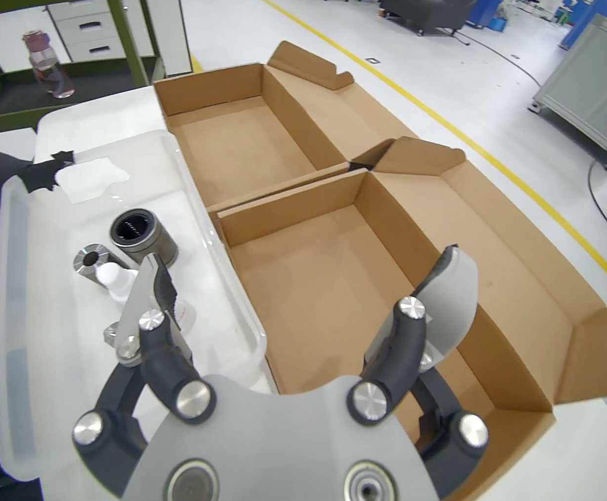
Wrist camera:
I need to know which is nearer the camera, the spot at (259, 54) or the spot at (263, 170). The spot at (263, 170) is in front.
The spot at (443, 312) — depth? It's 8.6 centimetres away.
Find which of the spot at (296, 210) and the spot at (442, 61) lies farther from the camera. Probably the spot at (442, 61).
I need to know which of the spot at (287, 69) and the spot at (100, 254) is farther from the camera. The spot at (287, 69) sits farther back.
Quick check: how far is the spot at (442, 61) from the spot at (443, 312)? It's about 332.2 centimetres.
